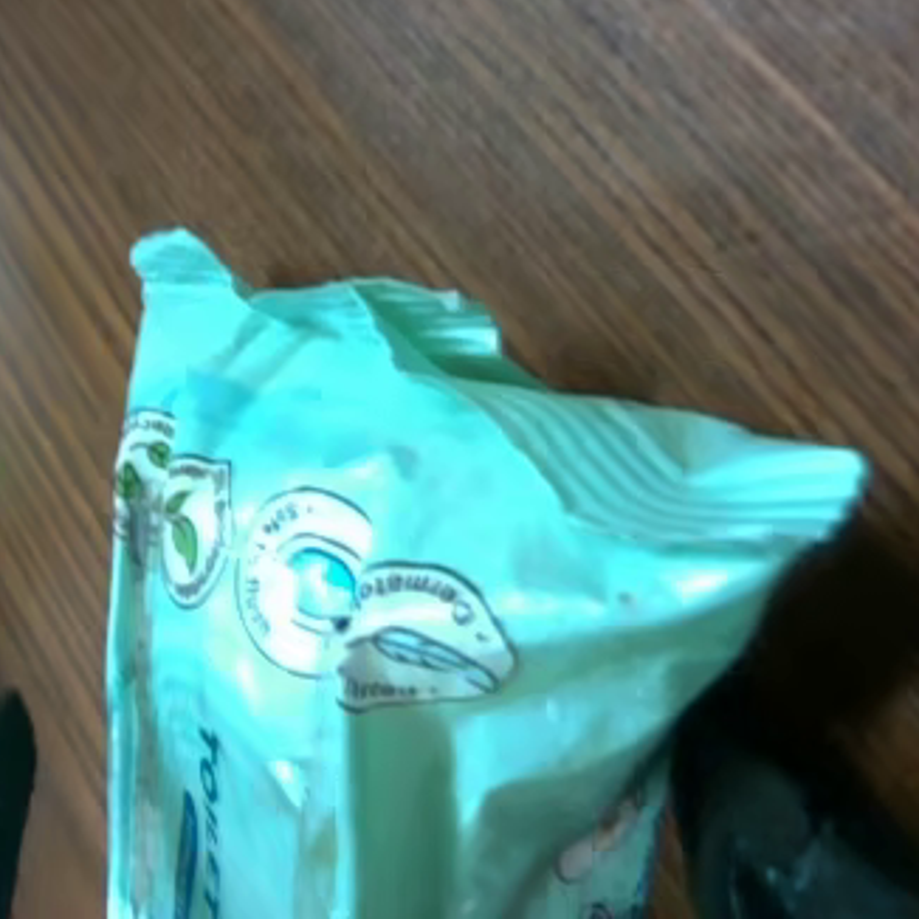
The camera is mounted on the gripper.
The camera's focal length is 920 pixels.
the packet at (452, 556) separation from fingertips - 46 mm
